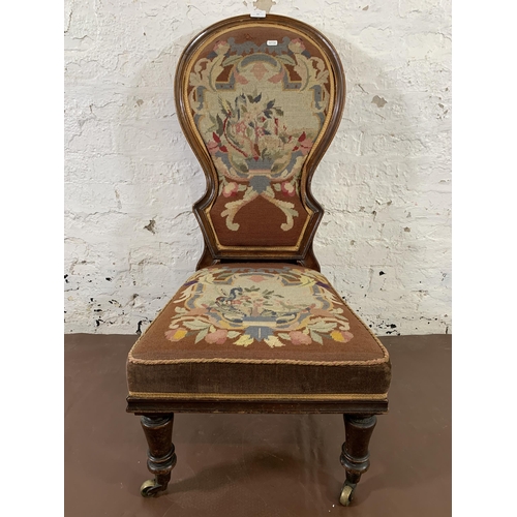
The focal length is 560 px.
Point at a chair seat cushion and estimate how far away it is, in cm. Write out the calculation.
Pixel: (257, 339)
Endpoints: (140, 337), (377, 339)
Span in the image = sqrt((377 - 140)**2 + (339 - 337)**2) = 237 px
Physical span ~ 42.6 cm
Distance from the camera = focal length * physical span / span in the image = 560 * 42.6 / 237 = 100.7 cm
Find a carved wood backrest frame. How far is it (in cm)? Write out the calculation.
Pixel: (309, 163)
Endpoints: (257, 259), (262, 19)
Span in the image = sqrt((262 - 257)**2 + (259 - 19)**2) = 240 px
Physical span ~ 57.3 cm
Distance from the camera = focal length * physical span / span in the image = 560 * 57.3 / 240 = 133.7 cm
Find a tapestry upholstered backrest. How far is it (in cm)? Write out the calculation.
Pixel: (260, 132)
Endpoints: (257, 259), (260, 19)
Span in the image = sqrt((260 - 257)**2 + (259 - 19)**2) = 240 px
Physical span ~ 56.8 cm
Distance from the camera = focal length * physical span / span in the image = 560 * 56.8 / 240 = 132.5 cm
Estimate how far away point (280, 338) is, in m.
1.006
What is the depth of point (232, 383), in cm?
99.4
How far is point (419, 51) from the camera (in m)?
1.497
